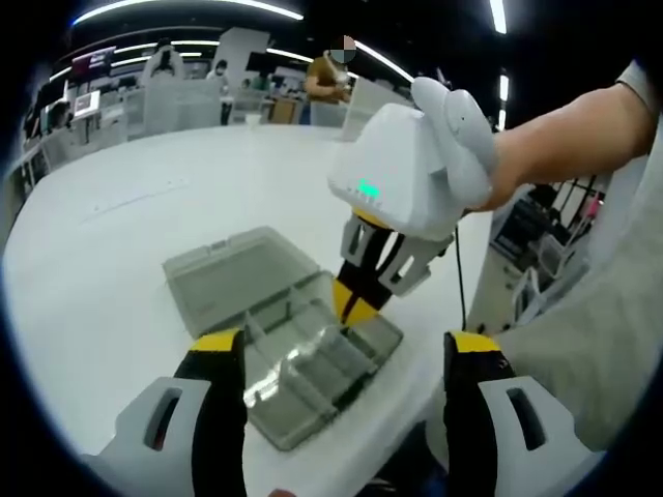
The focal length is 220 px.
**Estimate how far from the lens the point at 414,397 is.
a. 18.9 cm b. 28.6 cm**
a

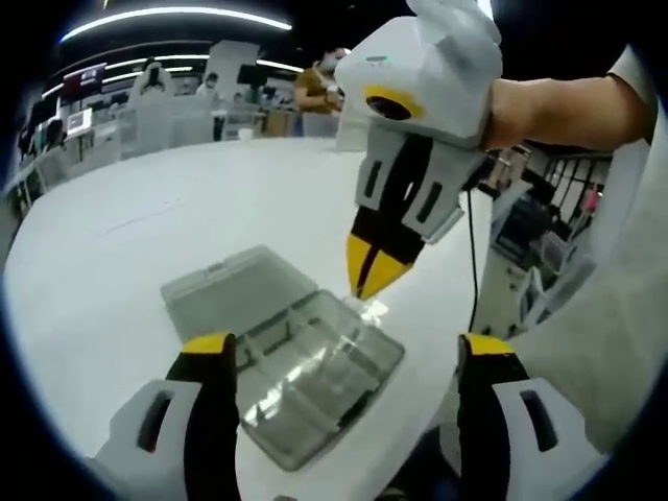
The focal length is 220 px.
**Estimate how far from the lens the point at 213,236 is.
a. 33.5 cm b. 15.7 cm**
a

